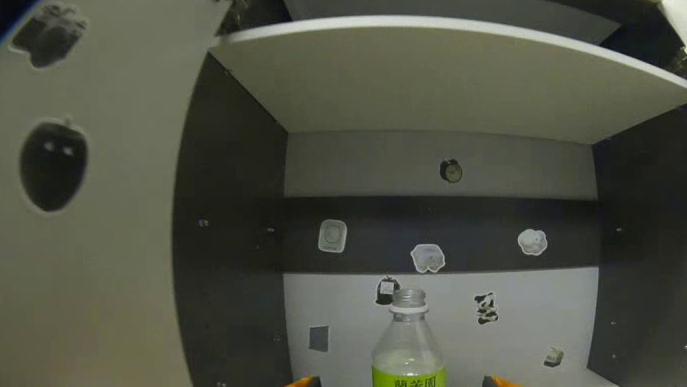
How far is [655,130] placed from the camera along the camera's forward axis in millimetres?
243

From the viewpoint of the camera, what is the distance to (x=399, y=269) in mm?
390

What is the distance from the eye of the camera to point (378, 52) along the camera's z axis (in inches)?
9.97

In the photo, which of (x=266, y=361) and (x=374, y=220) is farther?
(x=374, y=220)

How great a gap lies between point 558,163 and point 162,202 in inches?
18.69

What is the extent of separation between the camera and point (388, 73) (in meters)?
0.288

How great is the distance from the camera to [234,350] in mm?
244

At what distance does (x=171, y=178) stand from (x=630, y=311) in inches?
20.20

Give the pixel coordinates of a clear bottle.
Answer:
(409,386)

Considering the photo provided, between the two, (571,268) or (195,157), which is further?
(571,268)

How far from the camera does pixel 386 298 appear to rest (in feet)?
1.263

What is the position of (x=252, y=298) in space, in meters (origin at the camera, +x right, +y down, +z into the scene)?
(-0.099, 0.120, 0.310)

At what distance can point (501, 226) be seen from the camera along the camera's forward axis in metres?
0.383

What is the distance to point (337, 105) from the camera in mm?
364

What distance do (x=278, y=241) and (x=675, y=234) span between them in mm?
487

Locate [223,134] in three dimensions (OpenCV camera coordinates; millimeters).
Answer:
(-106, -61, 265)

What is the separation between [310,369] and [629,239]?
1.611ft

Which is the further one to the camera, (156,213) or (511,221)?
(511,221)

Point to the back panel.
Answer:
[427, 258]
